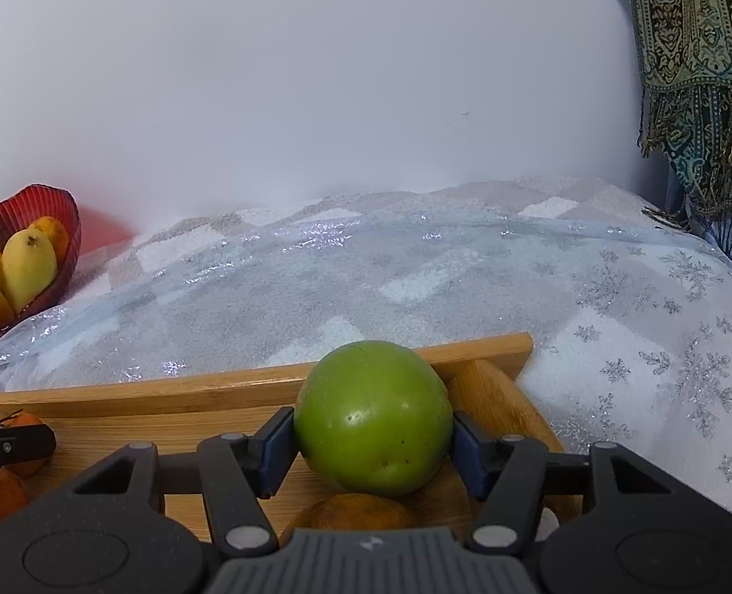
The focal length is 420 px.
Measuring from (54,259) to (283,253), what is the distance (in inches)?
10.27

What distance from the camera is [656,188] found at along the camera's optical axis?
0.484m

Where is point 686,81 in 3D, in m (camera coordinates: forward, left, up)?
(0.296, -0.324, 0.225)

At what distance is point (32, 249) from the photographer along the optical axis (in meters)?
0.328

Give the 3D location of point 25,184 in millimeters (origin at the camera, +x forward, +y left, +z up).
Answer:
(456, 502, 173)

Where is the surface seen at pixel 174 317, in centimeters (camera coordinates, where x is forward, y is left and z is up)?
(29.8, 14.5, -1.5)

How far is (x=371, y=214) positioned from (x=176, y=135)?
0.884ft

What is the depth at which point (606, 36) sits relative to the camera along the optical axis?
0.375 metres

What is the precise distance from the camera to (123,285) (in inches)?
14.24

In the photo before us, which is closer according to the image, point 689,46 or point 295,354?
point 295,354

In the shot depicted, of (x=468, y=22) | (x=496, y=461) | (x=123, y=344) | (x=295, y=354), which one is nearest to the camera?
(x=496, y=461)

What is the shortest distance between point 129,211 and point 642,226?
602mm

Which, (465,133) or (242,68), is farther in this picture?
(465,133)

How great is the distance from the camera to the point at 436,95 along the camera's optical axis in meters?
0.434

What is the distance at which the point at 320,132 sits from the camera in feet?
1.506

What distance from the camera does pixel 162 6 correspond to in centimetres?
35.3

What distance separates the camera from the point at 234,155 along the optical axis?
0.469 meters

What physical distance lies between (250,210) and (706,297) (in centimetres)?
48.1

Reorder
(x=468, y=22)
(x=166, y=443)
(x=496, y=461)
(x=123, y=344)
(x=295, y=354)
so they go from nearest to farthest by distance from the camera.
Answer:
(x=496, y=461) → (x=166, y=443) → (x=295, y=354) → (x=123, y=344) → (x=468, y=22)

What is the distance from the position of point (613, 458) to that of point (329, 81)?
452 mm

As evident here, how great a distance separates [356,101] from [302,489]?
1.337 ft

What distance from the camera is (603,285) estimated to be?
0.845 ft

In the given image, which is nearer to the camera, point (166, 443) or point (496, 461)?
point (496, 461)
